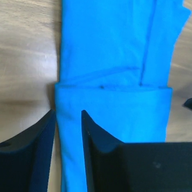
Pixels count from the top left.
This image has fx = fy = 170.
Query: What lateral offset do the fingertips have to make up to be aligned with the cloth at (115, 52)? Measure in centimetres. Roughly is fine. Number only. Count right as positive.
Result: +6
Query: Along the line the hand is pointing, how far ahead of the fingertips does the cloth at (115, 52) lie? Measure in centimetres. Roughly is fine. Number only.
Result: 9
